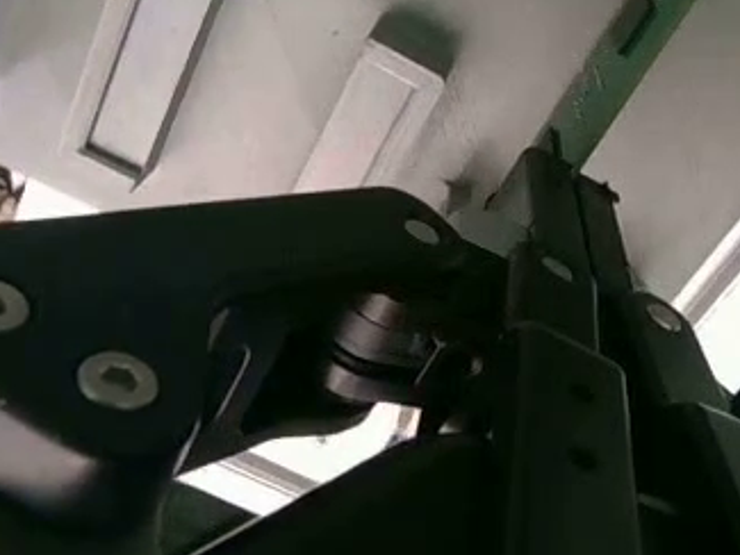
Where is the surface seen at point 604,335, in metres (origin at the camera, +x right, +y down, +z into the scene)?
(0.033, 0.008, 0.124)

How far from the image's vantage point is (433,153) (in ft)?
0.647

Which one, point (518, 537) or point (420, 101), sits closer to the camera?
point (518, 537)

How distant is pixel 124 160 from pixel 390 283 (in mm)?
110

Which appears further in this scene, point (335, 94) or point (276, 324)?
point (335, 94)

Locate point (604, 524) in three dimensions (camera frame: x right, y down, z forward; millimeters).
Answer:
(20, 21, 76)

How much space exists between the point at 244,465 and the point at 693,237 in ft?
0.477

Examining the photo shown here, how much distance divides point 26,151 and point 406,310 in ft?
0.445

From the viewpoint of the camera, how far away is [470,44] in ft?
0.600

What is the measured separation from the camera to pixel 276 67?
0.633 ft

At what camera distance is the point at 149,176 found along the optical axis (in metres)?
0.213

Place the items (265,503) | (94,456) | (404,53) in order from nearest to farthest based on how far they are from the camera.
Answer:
1. (94,456)
2. (404,53)
3. (265,503)

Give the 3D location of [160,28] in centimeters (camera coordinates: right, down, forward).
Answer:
(-4.1, -4.9, 18.4)

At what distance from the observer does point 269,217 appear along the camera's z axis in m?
0.107

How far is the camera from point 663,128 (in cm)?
18.5

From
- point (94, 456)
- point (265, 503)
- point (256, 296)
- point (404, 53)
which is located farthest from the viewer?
point (265, 503)

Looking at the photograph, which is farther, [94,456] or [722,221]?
[722,221]

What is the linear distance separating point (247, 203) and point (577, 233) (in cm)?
5.5

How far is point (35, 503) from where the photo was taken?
0.074 metres

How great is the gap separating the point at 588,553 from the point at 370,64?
125 millimetres

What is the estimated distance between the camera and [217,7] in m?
0.186

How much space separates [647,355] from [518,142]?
8.6 cm

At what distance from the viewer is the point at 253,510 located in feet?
0.898
